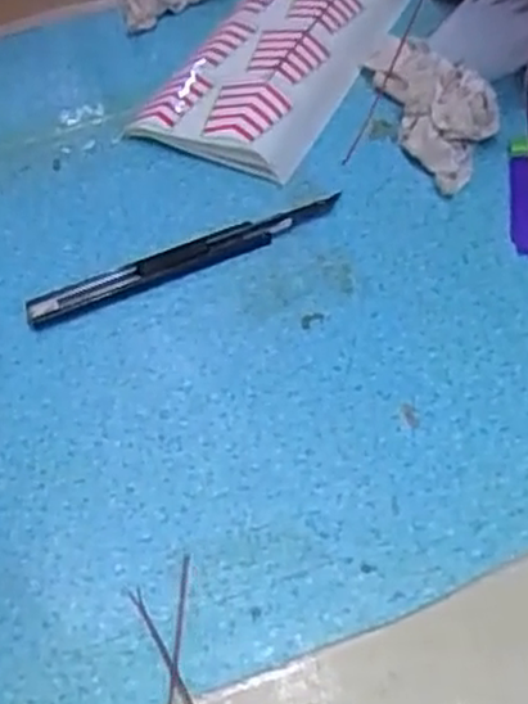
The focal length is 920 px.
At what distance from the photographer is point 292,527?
0.36 meters

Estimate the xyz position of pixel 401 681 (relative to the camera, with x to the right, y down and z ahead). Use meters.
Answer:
(0.046, 0.112, 0.330)

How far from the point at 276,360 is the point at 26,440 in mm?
114

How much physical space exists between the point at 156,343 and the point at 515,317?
16.1 centimetres

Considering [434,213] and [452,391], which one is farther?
[434,213]

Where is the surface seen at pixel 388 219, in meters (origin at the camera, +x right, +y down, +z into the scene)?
(0.062, -0.067, 0.463)

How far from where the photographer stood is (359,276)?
439mm

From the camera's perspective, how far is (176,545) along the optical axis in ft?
1.19

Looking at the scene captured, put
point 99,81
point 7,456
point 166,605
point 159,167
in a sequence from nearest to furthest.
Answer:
point 166,605
point 7,456
point 159,167
point 99,81

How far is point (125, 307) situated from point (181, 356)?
4.0 centimetres

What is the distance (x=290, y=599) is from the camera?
348 millimetres

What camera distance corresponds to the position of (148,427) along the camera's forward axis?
15.49 inches

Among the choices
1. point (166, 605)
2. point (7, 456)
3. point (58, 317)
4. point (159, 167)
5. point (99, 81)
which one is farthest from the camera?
point (99, 81)

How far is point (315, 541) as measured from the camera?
0.36 m

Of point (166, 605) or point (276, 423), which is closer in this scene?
point (166, 605)

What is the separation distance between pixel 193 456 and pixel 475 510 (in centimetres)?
11.3

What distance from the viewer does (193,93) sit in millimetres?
502

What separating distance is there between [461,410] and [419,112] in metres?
0.17

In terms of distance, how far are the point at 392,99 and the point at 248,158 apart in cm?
9.3

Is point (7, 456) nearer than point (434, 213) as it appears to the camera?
Yes

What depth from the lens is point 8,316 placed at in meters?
0.43

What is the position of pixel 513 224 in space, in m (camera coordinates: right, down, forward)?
(0.119, -0.062, 0.450)

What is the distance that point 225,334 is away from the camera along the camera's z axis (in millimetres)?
421
